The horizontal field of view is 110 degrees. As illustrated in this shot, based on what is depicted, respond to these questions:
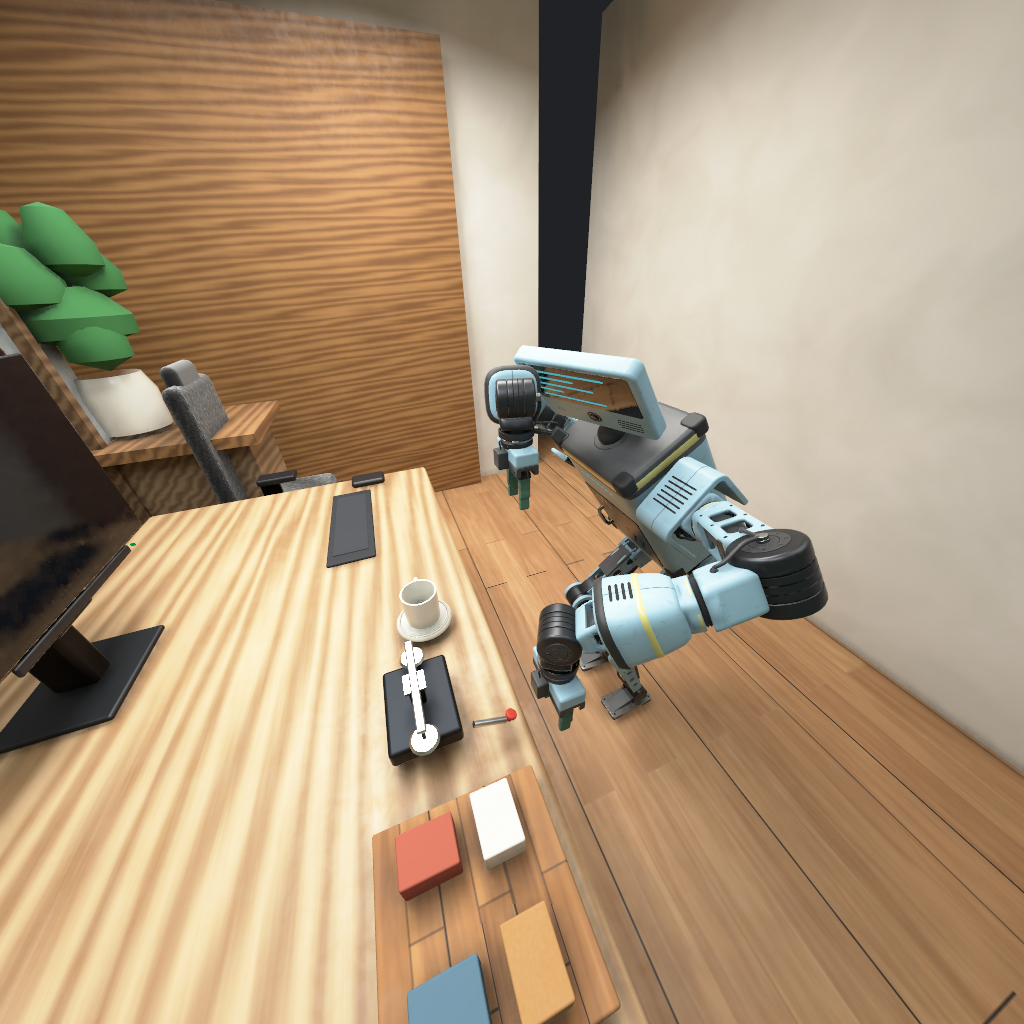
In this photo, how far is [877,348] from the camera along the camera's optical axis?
1.343 m

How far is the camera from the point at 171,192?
175.6 cm

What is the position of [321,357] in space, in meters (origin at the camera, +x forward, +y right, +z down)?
(2.304, -1.224, -0.992)

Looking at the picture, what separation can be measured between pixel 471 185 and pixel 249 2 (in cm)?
115.8

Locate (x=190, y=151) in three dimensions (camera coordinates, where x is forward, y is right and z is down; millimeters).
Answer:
(1715, -1537, -1723)

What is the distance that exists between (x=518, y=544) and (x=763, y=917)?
70.96 inches

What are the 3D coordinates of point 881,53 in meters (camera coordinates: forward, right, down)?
(1.175, 1.211, -1.502)

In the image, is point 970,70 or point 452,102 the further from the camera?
point 452,102

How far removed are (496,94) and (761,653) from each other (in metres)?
3.336

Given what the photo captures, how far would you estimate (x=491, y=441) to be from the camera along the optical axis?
314.7 cm

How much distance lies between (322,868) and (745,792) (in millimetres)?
1333

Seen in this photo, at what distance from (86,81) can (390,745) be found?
289.5 cm

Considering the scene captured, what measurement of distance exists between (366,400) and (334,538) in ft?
5.302

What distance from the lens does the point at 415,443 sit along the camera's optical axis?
279.6 cm

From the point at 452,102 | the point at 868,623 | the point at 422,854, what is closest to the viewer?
the point at 422,854

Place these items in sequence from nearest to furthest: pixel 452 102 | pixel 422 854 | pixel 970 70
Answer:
pixel 422 854 → pixel 970 70 → pixel 452 102

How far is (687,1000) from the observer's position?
2.850 ft

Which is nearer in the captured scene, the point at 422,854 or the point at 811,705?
the point at 422,854

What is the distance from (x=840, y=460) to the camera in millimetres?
1532

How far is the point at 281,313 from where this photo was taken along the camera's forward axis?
2.127 meters

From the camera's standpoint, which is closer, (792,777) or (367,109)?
(792,777)

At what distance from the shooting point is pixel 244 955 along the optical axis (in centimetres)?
47.0

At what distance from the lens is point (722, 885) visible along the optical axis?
3.379ft
